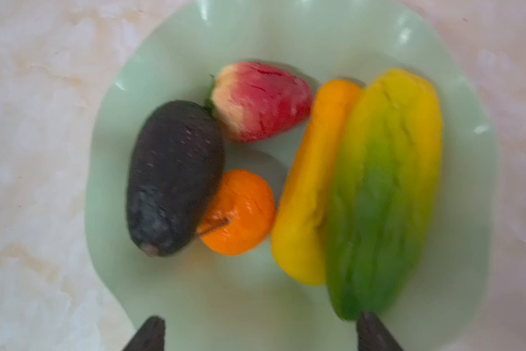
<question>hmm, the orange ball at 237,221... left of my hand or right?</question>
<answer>Going by the photo, left.</answer>
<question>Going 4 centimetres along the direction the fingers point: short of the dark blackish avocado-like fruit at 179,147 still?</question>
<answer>yes</answer>
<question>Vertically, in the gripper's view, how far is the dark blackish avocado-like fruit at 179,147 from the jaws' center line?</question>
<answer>Roughly 0.5 centimetres up.</answer>
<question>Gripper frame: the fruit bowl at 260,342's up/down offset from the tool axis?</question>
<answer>Approximately 8.1 centimetres down.</answer>
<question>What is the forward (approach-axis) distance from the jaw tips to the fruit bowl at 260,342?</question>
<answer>I'd say 5.2 centimetres.</answer>
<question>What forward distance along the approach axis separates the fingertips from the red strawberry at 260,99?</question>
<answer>Roughly 13.6 centimetres.</answer>
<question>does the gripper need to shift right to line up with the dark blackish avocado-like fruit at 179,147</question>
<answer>no</answer>
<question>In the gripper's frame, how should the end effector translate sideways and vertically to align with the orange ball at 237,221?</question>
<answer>Shift 1.1 centimetres left and 4.2 centimetres down.</answer>
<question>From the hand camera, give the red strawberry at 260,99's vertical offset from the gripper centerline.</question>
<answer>You need 1.3 centimetres up.</answer>
